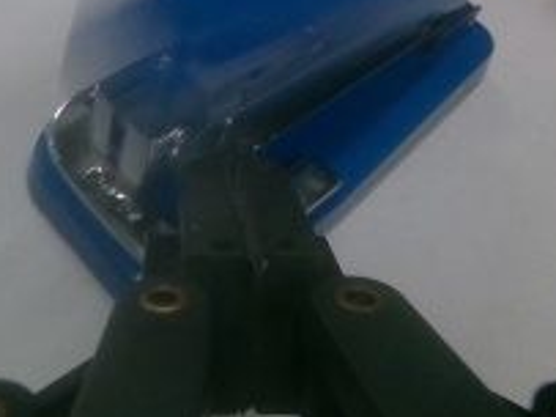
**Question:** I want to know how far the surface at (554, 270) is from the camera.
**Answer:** 6.2 inches

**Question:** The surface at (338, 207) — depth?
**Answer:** 5.4 inches

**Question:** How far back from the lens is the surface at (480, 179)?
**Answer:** 6.6 inches

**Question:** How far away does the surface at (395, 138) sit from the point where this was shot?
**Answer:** 6.1 inches

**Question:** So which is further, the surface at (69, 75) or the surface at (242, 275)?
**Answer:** the surface at (69, 75)

